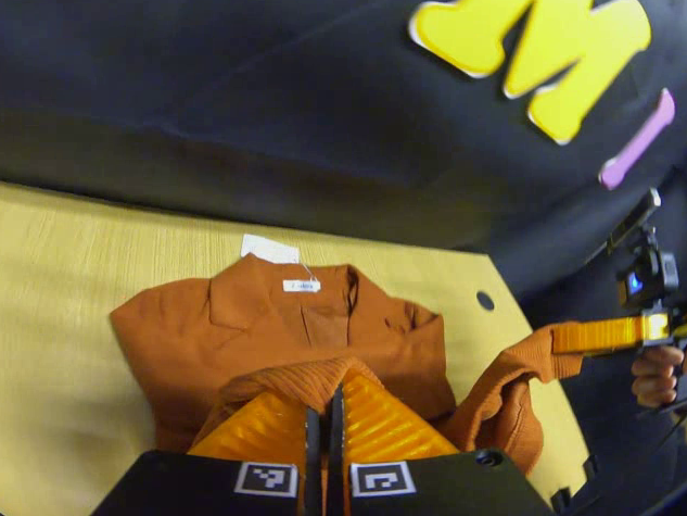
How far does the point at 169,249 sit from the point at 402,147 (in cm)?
34.6

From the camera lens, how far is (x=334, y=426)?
0.099 meters

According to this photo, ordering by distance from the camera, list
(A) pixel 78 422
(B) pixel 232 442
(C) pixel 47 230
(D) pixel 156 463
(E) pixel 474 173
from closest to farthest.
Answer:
(D) pixel 156 463
(B) pixel 232 442
(A) pixel 78 422
(C) pixel 47 230
(E) pixel 474 173

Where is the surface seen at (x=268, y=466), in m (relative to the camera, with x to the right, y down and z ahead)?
(-0.018, 0.059, 0.070)

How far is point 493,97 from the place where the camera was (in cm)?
33.8

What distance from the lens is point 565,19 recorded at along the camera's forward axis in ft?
0.748

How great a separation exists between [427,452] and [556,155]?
50.7cm

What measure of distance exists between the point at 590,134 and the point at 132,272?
679 millimetres

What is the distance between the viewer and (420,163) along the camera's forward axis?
428 millimetres

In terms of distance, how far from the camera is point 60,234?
33.9 centimetres

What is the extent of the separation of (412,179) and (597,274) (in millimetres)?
631

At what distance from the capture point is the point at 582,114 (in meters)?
0.358

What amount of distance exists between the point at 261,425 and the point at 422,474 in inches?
2.12

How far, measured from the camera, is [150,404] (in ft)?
0.992

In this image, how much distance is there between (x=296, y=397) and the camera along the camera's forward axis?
11.5cm

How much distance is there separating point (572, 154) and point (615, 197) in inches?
8.65

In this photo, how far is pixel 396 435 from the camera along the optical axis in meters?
0.095

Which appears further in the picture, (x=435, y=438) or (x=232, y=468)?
(x=435, y=438)

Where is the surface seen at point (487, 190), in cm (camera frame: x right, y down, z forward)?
(22.3, -11.3, 49.2)

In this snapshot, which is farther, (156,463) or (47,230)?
(47,230)

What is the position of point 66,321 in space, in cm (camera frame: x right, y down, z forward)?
(-30.7, 8.9, 29.2)

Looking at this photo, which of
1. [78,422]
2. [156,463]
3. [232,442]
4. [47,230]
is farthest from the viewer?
[47,230]

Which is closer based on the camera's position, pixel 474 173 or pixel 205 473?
pixel 205 473
